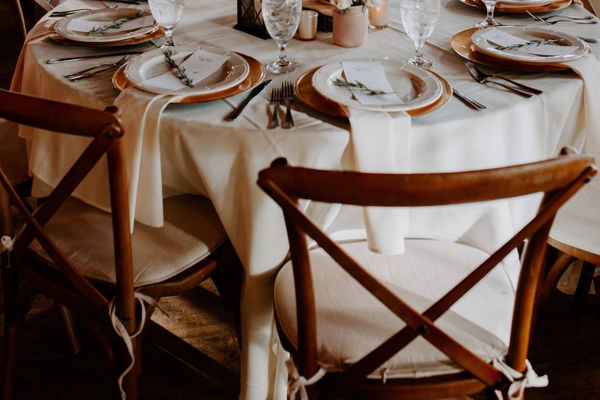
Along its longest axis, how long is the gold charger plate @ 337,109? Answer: 0.31 m.
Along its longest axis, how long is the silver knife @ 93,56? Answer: 0.21 m.
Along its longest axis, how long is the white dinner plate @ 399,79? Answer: 0.27 m.
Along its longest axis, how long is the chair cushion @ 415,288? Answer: 0.45 m.
